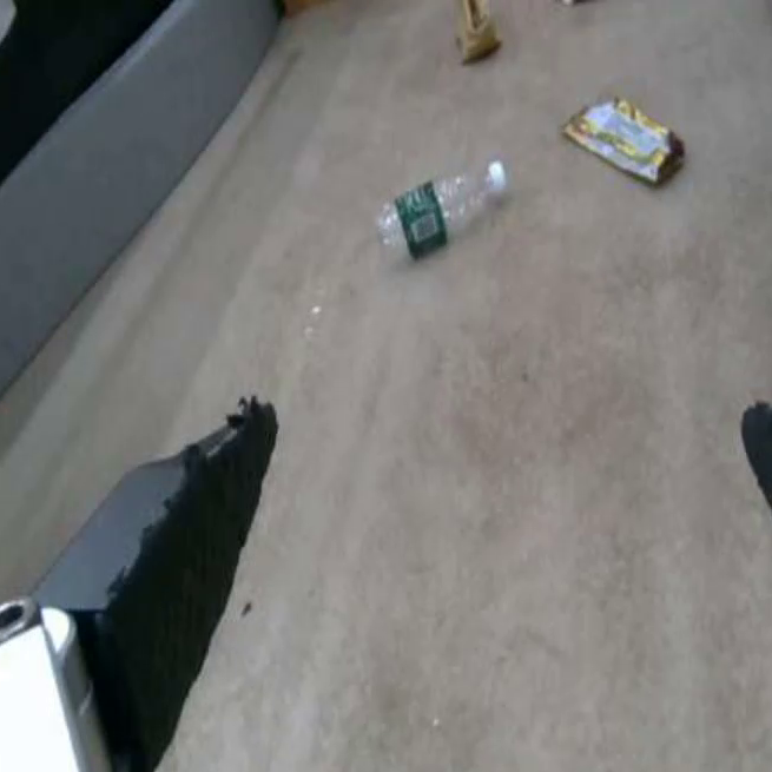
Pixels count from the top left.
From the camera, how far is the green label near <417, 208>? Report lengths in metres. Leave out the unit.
0.724
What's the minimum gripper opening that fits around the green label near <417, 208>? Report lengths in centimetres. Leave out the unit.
5.3
